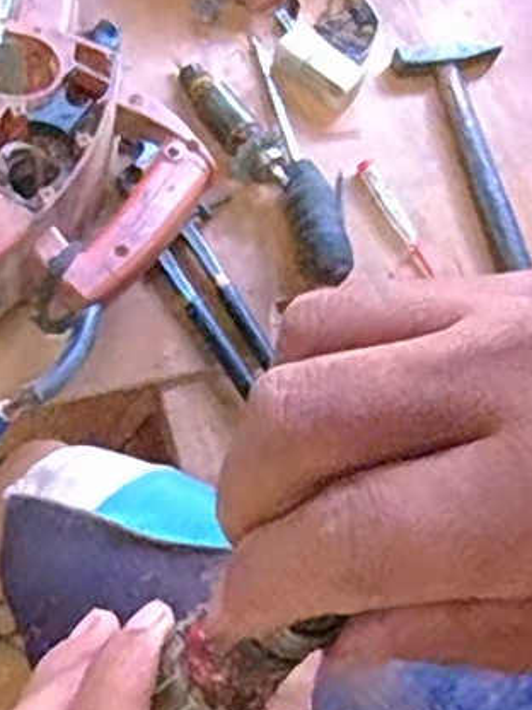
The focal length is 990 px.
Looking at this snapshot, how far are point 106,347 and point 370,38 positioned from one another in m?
0.344

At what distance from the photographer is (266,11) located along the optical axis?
79.5 cm

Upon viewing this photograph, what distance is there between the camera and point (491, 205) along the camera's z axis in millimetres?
757

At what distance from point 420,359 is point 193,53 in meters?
0.640

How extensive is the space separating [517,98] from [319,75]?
0.166 metres

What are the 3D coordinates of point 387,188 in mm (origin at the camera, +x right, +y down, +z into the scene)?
(93, -128, 755)

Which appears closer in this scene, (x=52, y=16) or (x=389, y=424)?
(x=389, y=424)

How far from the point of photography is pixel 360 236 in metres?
0.742

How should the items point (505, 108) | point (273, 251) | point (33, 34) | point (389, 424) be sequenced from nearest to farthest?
point (389, 424) → point (33, 34) → point (273, 251) → point (505, 108)

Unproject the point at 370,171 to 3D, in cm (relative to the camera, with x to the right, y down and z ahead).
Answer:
(8.0, -14.1, 75.8)

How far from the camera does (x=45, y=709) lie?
265 mm

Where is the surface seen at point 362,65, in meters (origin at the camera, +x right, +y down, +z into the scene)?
(0.077, -0.233, 0.789)

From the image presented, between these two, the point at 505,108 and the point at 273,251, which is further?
the point at 505,108

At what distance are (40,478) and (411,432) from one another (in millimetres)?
466

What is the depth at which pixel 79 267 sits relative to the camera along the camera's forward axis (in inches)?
22.87

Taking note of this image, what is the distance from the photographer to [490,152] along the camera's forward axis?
782mm

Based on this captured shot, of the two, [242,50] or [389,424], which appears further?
[242,50]

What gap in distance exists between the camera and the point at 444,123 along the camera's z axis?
777 millimetres

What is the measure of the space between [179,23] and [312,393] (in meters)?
0.656

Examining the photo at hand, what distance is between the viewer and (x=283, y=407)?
0.189 meters

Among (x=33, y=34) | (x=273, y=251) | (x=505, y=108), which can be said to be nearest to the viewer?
(x=33, y=34)

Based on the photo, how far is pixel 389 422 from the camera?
183mm

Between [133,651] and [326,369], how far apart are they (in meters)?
0.108
